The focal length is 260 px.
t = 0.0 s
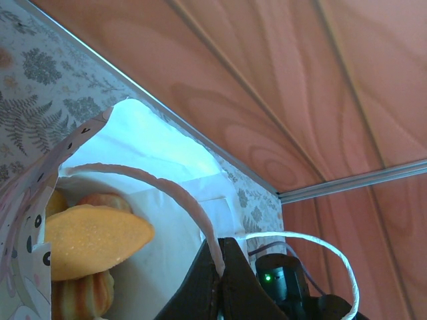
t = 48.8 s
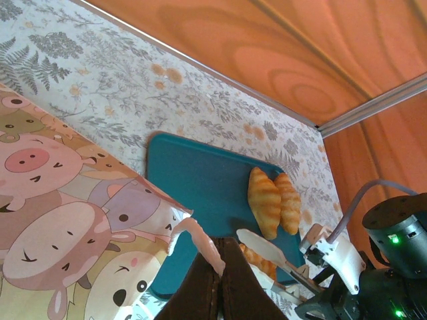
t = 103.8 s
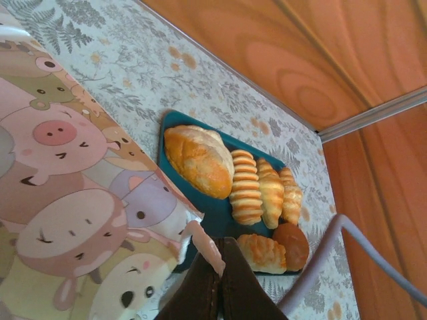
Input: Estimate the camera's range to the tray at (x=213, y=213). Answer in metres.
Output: 0.453
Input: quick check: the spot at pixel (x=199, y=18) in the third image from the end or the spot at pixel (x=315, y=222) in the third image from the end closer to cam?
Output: spot at pixel (x=199, y=18) in the third image from the end
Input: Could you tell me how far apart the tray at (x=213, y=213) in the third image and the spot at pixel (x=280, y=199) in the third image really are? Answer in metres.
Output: 0.164
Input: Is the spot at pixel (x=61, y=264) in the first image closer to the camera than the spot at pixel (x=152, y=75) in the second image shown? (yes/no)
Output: Yes.
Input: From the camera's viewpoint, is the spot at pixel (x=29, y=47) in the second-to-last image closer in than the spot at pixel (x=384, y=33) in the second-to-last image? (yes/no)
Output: Yes.
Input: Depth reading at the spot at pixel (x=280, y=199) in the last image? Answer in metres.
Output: 0.541
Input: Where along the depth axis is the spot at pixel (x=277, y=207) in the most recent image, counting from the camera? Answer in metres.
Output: 0.532
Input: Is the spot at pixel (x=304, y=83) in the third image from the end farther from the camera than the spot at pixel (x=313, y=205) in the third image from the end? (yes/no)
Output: No.
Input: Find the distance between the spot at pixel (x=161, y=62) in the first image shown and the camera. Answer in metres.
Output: 0.559
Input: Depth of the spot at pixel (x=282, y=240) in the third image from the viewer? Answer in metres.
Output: 0.512
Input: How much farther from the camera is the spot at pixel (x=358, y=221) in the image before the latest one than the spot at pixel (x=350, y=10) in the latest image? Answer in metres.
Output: 0.216
